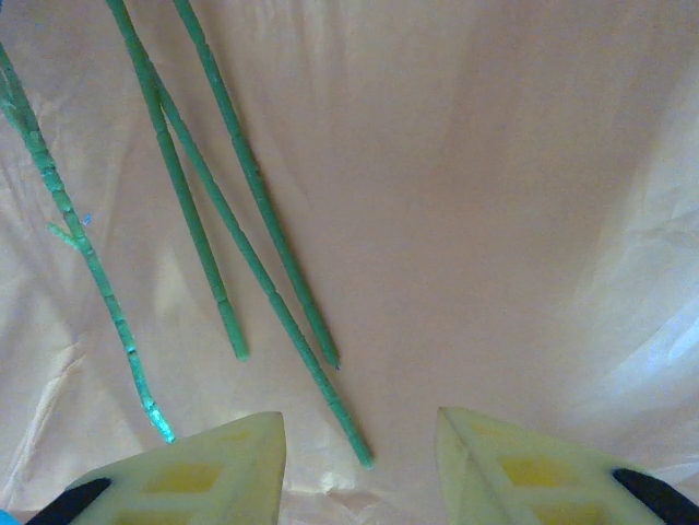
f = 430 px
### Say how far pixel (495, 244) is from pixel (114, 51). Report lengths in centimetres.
18.6

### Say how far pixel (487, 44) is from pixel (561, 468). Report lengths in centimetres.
12.9

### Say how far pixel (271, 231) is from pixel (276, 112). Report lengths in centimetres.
4.8

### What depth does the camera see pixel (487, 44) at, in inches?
5.5

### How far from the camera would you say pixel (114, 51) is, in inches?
7.5

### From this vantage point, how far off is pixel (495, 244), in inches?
6.1

